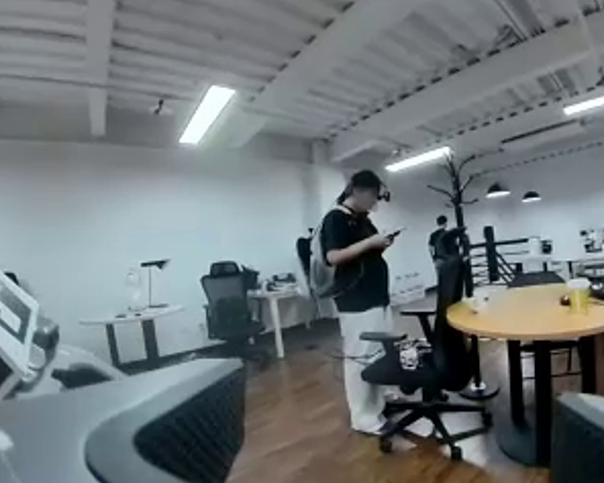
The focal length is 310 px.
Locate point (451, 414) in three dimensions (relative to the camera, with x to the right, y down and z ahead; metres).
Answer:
(0.855, 1.090, 1.605)

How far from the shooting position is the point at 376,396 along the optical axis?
168.3cm

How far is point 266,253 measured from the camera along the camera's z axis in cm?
441.2

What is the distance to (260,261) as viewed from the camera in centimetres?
434.5

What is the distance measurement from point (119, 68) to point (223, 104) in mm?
1220

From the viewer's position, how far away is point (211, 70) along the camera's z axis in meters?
2.811

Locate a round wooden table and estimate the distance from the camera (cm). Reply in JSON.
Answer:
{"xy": [560, 312], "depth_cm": 93.7}

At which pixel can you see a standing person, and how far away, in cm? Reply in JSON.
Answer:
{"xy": [354, 272], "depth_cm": 167.7}

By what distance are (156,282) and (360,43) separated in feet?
10.684

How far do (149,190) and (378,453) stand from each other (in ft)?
11.579

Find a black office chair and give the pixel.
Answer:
[429, 392]

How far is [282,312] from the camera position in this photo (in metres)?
4.460

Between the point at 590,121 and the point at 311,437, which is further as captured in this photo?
the point at 590,121

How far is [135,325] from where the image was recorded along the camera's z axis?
3365mm

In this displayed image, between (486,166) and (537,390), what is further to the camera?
(486,166)

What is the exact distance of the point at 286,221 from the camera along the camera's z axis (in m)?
4.614

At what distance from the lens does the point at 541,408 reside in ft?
3.184

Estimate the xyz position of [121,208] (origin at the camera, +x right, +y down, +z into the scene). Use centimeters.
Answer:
(-207.2, -34.2, 346.9)

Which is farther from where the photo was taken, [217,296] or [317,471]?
[217,296]

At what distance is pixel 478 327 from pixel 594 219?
14.287 ft
